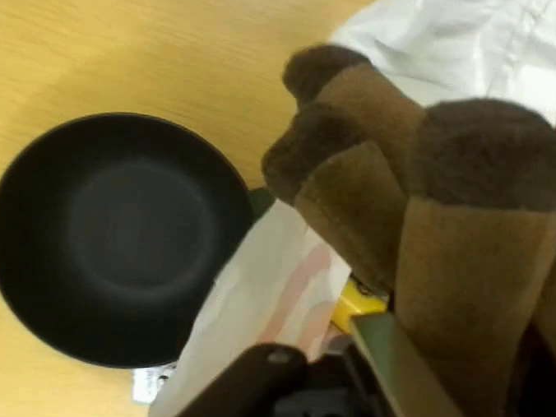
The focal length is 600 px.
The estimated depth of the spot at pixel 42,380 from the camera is 18.7 inches.
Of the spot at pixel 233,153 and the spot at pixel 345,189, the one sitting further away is the spot at pixel 233,153.
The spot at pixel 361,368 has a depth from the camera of 4.4 inches.
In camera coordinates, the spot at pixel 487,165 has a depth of 3.5 inches.
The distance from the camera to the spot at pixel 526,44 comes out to 17.6 inches.
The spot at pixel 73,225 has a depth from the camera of 17.9 inches.
